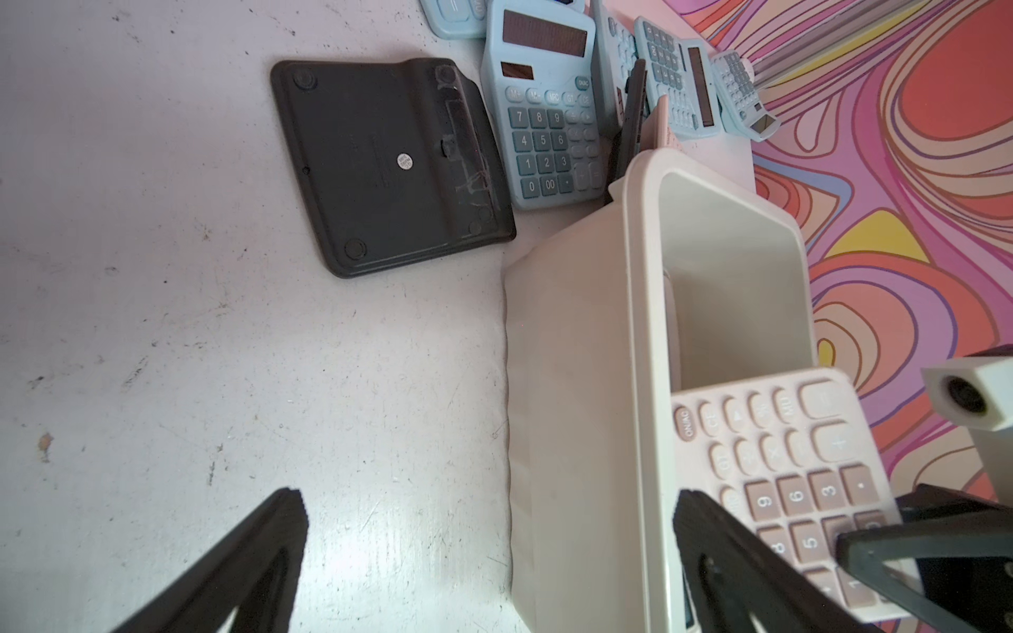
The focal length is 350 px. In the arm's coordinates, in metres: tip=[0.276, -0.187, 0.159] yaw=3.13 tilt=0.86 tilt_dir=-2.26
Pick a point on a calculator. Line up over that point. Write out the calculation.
Calculator: at (540, 42)
Where the gripper would land: (364, 437)
Error right in the picture ≈ 0.110 m
Error up in the picture ≈ 0.284 m
Picture right, in the arm's axes = (cos(yaw), sin(yaw)) = (cos(3.13), sin(3.13)) = (-1.000, 0.012)
Picture up, in the arm's axes = (-sin(yaw), cos(yaw)) = (-0.012, -1.000)
Move = error right × picture right + error up × picture up = 0.110 × (-1.000, 0.012) + 0.284 × (-0.012, -1.000) = (-0.113, -0.283) m
Target = tip + move = (0.276, -0.187) + (-0.113, -0.283) = (0.163, -0.470) m
Distance to move = √((-0.113)² + (-0.283)²) = 0.305 m
Already lined up (within 0.02 m)? 0.305 ≥ 0.02, so no
